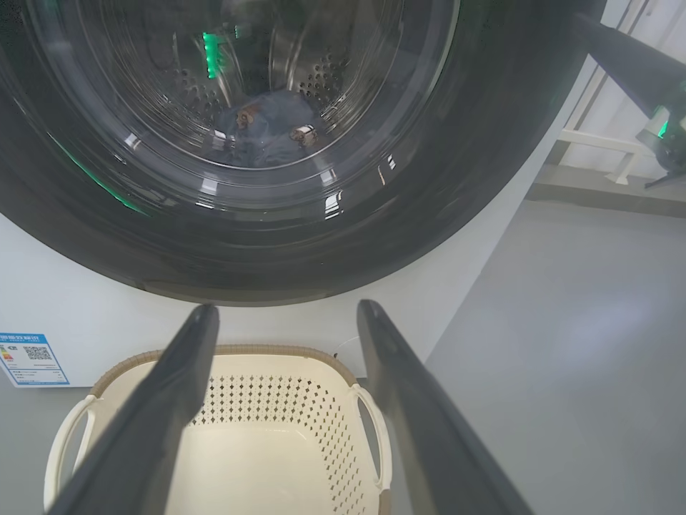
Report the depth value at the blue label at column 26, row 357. Approximately 360 mm
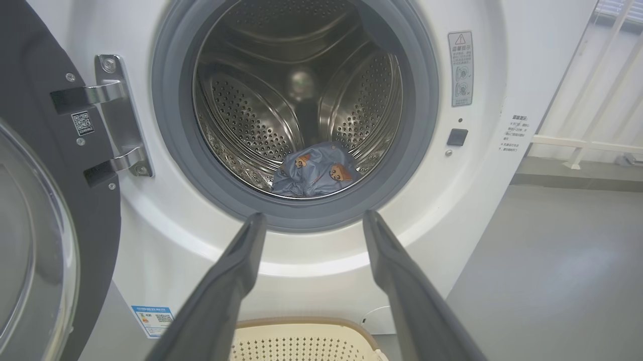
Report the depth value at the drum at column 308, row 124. Approximately 611 mm
